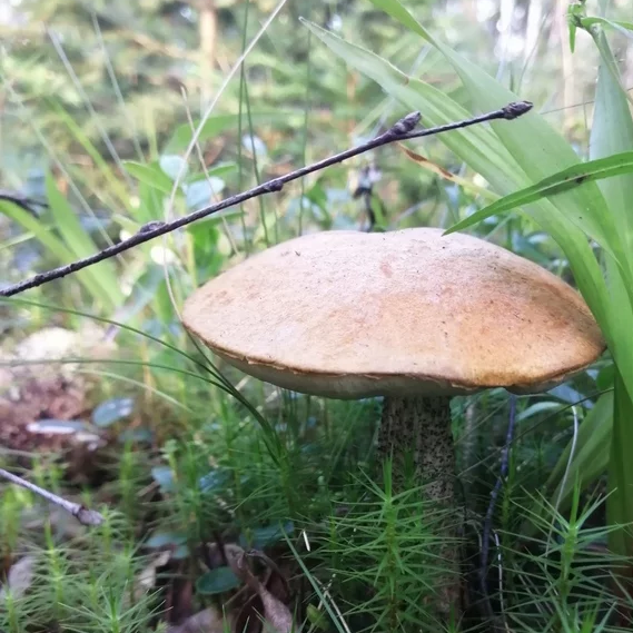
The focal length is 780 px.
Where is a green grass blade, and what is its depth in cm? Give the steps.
Location: (480, 160)
Edges: (310, 25), (606, 294)
Apparent size = √((606 − 310)² + (294 − 25)²) = 400 px
Physical size ≈ 9.9 cm
Distance = focal length × physical size / apparent size = 780 × 9.9 / 400 = 19.3 cm
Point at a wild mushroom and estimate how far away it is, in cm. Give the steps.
Location: (397, 328)
Edges: (184, 308), (601, 348)
Apparent size = √((601 − 184)² + (348 − 308)²) = 419 px
Physical size ≈ 9.5 cm
Distance = focal length × physical size / apparent size = 780 × 9.5 / 419 = 17.7 cm
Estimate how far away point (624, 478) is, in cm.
19.4
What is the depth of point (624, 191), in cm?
18.6
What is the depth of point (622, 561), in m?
0.200
